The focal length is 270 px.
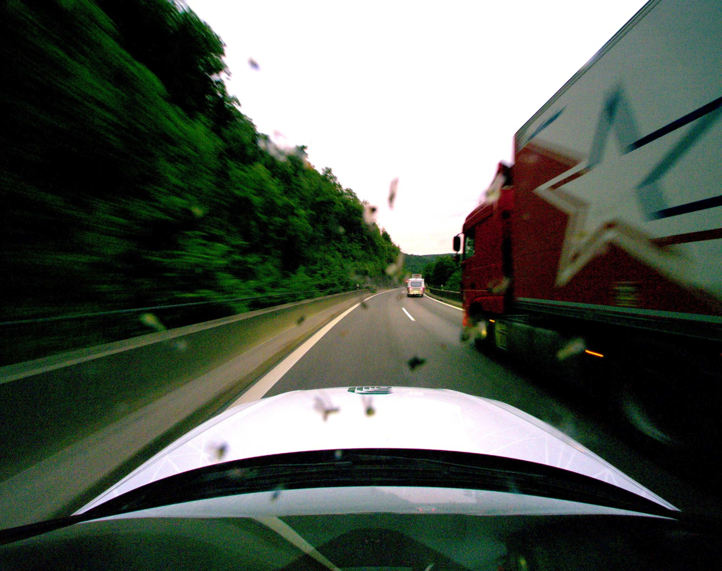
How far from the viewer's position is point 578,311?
10.2 feet

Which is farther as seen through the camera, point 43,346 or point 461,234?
point 43,346

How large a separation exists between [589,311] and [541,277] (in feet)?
2.79

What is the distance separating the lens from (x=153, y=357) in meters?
3.28

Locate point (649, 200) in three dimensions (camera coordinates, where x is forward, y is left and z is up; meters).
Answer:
(2.31, -2.43, 0.71)

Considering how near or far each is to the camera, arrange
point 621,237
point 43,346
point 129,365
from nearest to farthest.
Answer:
point 621,237
point 129,365
point 43,346

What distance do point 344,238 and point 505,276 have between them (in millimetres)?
47578

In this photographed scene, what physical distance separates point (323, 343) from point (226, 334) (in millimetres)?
2584

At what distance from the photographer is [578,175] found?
3095 millimetres

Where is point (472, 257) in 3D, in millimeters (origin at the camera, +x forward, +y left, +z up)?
(6522, -2556, 622)

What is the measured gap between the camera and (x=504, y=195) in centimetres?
493

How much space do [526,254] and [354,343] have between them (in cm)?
449

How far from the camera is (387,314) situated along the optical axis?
46.0 feet

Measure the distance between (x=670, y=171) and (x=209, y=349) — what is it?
229 inches

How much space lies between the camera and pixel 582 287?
305 cm

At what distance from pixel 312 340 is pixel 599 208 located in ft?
21.3

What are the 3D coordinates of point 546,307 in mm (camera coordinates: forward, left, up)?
(3652, -2435, -313)

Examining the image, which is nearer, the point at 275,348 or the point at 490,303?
the point at 490,303

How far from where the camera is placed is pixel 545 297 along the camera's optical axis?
368cm

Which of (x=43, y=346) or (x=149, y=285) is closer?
(x=43, y=346)

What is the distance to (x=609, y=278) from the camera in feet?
8.83

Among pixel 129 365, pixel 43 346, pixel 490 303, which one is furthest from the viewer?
pixel 43 346

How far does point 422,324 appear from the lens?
34.7ft
